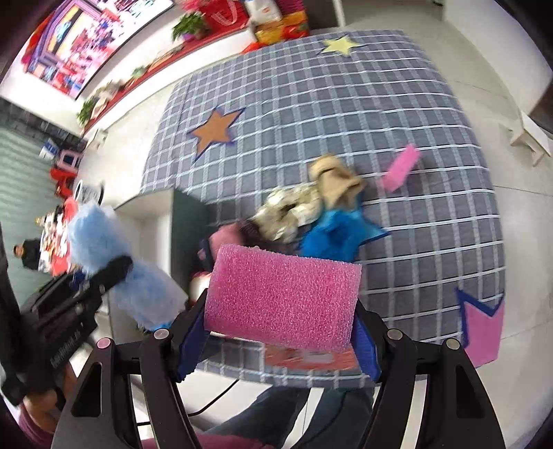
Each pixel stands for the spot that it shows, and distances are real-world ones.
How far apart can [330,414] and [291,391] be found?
0.653ft

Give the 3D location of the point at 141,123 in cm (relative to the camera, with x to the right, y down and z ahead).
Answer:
(-130.9, -106.9, 150.7)

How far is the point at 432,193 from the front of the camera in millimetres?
257

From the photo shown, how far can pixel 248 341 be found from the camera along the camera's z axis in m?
0.309

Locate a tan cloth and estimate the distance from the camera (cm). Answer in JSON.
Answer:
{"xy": [335, 180], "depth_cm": 26.2}

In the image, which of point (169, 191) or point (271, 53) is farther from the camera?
point (271, 53)

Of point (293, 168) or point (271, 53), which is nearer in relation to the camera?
point (293, 168)

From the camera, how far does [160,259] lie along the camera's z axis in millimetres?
392

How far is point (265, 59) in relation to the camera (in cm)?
41.0

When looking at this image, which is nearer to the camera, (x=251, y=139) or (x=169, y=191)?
(x=169, y=191)

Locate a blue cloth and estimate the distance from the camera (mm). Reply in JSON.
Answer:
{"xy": [332, 242], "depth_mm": 251}

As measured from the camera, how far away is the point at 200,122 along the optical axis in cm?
43.0

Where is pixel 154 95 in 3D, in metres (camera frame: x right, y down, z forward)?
(-1.258, -1.419, 1.538)

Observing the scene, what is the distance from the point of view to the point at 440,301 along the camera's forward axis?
0.230 metres

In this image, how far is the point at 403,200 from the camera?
0.897 ft

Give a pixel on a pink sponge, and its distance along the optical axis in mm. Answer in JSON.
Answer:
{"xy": [283, 297], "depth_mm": 90}

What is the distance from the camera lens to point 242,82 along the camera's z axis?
0.415 metres

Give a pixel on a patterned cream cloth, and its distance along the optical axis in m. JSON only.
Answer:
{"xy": [290, 211], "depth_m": 0.302}

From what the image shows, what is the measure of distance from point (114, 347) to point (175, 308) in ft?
0.313

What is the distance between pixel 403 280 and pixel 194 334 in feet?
0.908

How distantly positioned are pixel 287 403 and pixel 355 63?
32.71 inches
